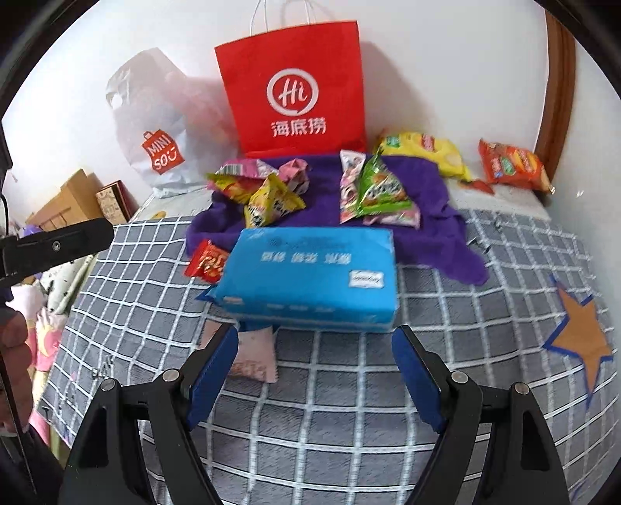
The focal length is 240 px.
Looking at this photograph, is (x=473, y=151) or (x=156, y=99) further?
(x=473, y=151)

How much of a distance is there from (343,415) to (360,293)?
102 millimetres

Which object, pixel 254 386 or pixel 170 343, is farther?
pixel 170 343

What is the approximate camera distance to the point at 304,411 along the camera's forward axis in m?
0.173

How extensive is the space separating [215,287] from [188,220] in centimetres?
15.9

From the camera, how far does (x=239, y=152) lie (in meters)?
0.429

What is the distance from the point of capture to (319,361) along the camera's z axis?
0.204m

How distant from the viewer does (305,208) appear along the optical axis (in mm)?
337

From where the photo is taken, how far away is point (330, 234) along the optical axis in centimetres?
22.0

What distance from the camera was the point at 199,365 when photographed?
7.7 centimetres

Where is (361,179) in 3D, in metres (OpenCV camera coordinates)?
(0.059, -0.108, 0.288)

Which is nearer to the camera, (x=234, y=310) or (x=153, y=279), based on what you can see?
(x=234, y=310)

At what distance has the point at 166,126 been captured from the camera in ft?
1.018

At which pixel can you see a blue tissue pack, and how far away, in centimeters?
(311,272), 19.5 centimeters

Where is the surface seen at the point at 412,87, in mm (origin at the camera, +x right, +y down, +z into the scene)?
(193, -349, 350)

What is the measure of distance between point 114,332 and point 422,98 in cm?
66.9

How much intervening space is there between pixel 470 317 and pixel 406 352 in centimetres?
16.5

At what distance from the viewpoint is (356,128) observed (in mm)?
340
